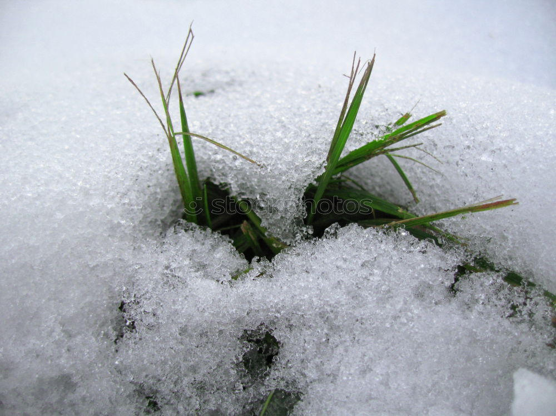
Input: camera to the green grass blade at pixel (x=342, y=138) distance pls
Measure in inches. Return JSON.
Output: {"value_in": 6.3}
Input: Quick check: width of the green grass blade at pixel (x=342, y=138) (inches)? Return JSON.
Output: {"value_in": 0.2}
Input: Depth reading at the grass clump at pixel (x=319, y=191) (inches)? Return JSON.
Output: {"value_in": 6.7}
